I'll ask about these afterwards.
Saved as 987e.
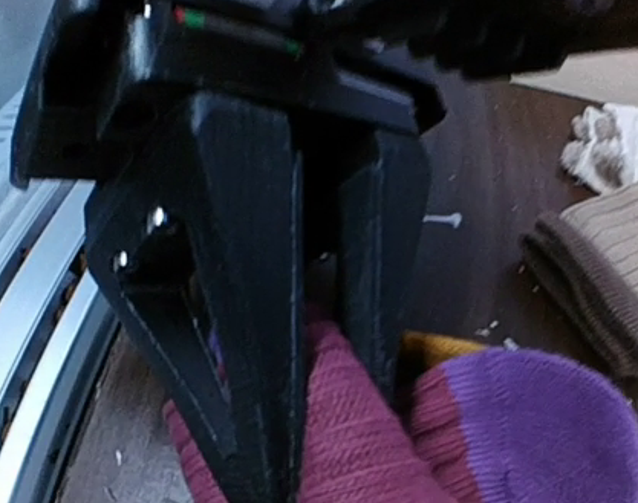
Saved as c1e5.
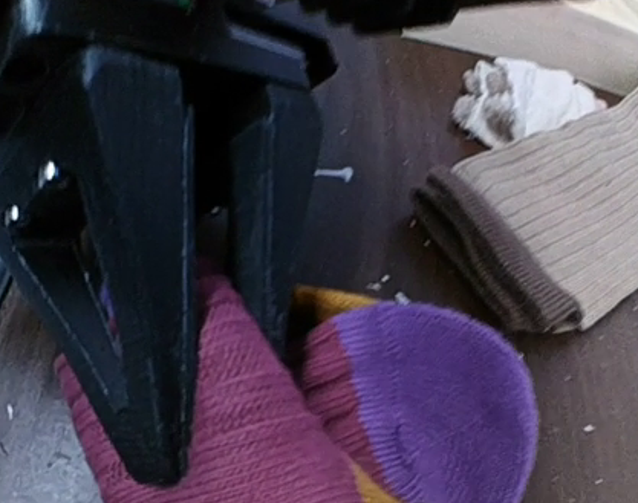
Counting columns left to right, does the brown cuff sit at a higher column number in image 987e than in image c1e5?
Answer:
yes
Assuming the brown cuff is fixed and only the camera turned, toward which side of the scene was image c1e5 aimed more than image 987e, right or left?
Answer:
right
